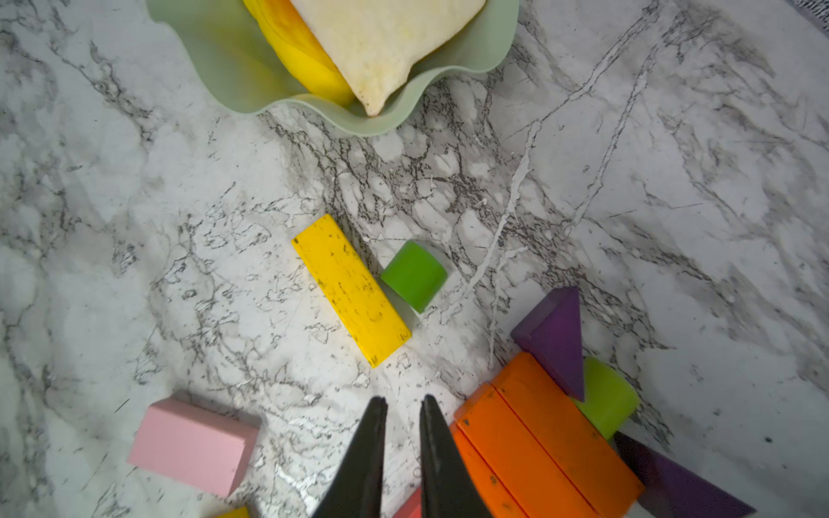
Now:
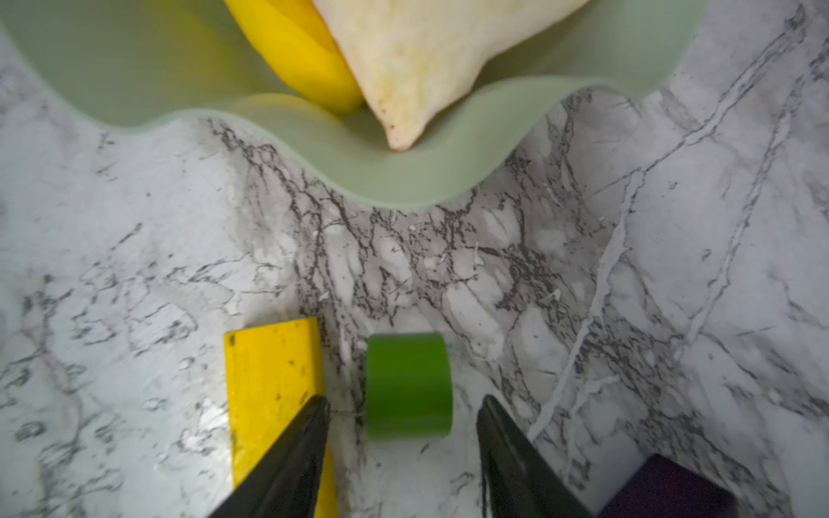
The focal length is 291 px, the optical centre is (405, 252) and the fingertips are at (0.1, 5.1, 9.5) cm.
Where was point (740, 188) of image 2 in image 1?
[609, 124]
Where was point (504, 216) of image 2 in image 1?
[448, 158]
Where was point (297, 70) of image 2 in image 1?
[317, 83]
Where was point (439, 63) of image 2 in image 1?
[388, 69]
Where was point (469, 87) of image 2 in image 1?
[405, 79]
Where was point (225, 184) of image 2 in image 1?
[279, 156]
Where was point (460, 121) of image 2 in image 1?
[403, 97]
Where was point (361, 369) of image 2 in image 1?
[365, 252]
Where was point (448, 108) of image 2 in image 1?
[396, 91]
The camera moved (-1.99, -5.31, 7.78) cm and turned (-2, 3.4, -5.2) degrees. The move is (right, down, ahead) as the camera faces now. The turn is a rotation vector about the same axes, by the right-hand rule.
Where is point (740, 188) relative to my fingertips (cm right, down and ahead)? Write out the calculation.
Same point in image 1: (609, 124)
Lens distortion: small
With the camera's turn undone = (609, 124) rotated by (2, -3.4, 5.2) degrees = (598, 135)
Shift in x = 598 - 740 = -142 px
Pixels from centre = 598 - 405 = 193 px
Depth = (focal length * move right - pixels from centre * move ahead) / shift = (291 * (-1.99) - 193 * 7.78) / (-142) = (-579.09 - 1501.54) / (-142) = -2080.63 / (-142) = 14.7 cm
Right of the camera: about 17.0 cm
Down from the camera: about -3.0 cm
From the fingertips = (right, down, depth) - fingertips = (17.0, -3.0, 14.7) - (0.1, 5.1, 9.5) = (16.9, -8.1, 5.2) cm
Would the fingertips close on that exact spot? no
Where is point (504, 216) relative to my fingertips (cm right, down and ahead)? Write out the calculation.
Same point in image 1: (448, 158)
Lens distortion: small, but non-square pixels can throw off triangulation
Estimated depth: about 13.1 cm
Right of the camera = (x - centre x) * depth / focal length = (504 - 405) * 13.1 / 291 = 4.5 cm
Down from the camera = (y - centre y) * depth / focal length = (216 - 252) * 13.1 / 291 = -1.6 cm
From the fingertips = (right, down, depth) - fingertips = (4.5, -1.6, 13.1) - (0.1, 5.1, 9.5) = (4.4, -6.7, 3.6) cm
Would the fingertips close on that exact spot? no
